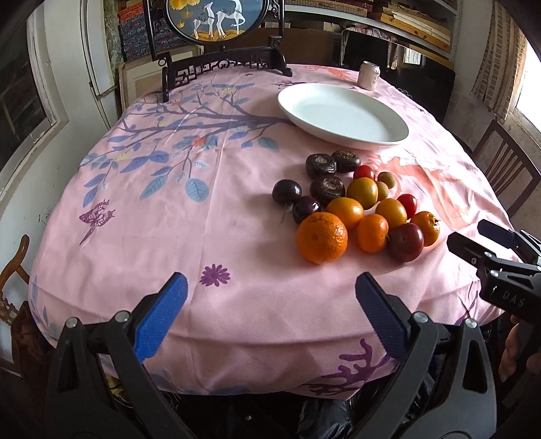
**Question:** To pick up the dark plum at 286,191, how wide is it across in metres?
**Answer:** 0.031

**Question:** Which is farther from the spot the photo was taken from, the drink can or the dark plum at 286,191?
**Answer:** drink can

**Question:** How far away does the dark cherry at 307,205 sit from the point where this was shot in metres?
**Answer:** 0.202

